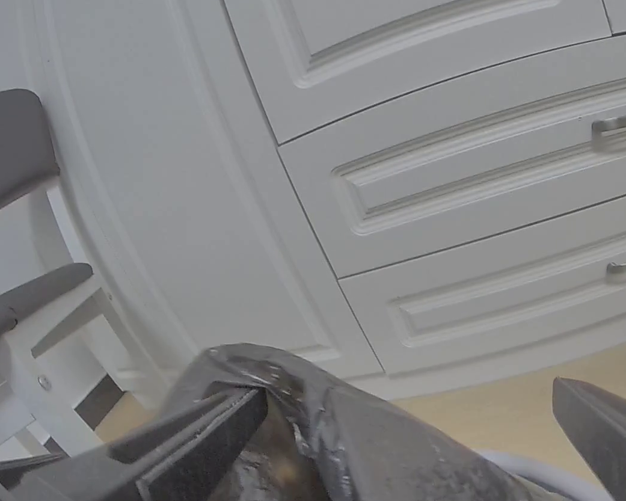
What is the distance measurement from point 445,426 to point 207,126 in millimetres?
532

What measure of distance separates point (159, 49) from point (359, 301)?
1.400ft

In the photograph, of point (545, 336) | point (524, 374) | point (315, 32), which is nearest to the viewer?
point (315, 32)

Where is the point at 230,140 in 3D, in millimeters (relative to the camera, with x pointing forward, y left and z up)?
(378, 106, 132)

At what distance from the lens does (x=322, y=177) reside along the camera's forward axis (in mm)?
356

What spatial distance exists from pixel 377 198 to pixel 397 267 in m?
0.092

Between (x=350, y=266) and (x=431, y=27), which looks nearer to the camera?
(x=431, y=27)

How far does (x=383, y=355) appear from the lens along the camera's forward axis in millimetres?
445

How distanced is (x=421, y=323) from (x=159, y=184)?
42.0cm

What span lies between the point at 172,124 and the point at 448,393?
57.1cm

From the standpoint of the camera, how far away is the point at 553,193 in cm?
26.9

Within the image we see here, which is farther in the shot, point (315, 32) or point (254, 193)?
point (254, 193)

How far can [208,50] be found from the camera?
1.108 feet

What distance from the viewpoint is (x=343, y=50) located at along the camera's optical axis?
0.954ft

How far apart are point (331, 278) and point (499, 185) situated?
24.1 centimetres

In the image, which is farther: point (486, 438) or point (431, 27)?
point (486, 438)

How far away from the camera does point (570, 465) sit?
0.818 ft

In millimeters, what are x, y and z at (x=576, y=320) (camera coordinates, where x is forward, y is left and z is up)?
(319, -349, -104)

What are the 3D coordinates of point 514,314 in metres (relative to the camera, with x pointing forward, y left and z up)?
(0.350, -0.261, -0.091)

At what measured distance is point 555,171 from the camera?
259 millimetres

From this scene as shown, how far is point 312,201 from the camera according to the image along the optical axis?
0.374 m

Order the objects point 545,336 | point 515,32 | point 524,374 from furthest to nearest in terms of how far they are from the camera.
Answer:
point 524,374, point 545,336, point 515,32

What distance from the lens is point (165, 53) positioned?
0.358m
